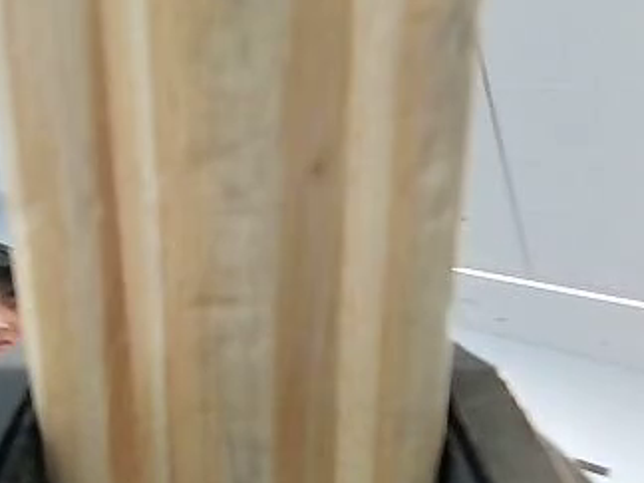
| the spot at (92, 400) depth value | 6.2 centimeters. |
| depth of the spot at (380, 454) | 6.5 centimeters. |
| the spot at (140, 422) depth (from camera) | 6.3 centimeters. |
